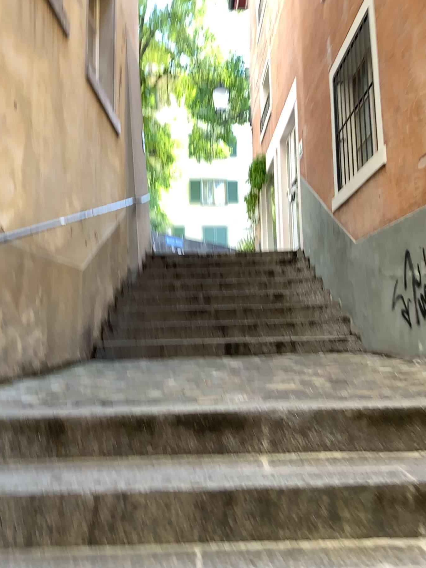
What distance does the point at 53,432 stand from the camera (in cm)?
170

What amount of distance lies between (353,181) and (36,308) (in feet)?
9.86

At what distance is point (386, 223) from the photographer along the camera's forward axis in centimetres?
366

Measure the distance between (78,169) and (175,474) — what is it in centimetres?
331

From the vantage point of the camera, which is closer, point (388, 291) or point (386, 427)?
point (386, 427)

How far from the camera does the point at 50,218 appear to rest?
3387mm

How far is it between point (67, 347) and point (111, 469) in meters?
2.20

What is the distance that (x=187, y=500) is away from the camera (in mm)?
1378

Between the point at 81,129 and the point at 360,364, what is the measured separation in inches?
122

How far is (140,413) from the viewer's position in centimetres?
171

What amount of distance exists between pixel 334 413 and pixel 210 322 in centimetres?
316

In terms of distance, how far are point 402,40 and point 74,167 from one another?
2.61 m

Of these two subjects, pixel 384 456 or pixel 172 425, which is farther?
pixel 172 425

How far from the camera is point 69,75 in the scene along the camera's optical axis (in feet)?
13.1

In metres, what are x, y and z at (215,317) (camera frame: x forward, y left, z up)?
(4.95, -0.02, -0.33)

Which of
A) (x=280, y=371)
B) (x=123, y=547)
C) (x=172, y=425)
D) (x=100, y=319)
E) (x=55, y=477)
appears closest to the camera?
(x=123, y=547)

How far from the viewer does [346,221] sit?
4.83 m

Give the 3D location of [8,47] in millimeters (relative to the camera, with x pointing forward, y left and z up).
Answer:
(2832, 1156, 1337)

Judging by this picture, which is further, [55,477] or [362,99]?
[362,99]

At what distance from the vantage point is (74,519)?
1375mm

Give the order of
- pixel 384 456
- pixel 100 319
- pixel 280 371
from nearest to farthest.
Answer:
pixel 384 456 → pixel 280 371 → pixel 100 319

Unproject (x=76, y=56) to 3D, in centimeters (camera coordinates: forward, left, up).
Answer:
(418, 114, 189)

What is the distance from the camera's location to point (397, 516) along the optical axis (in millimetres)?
1385
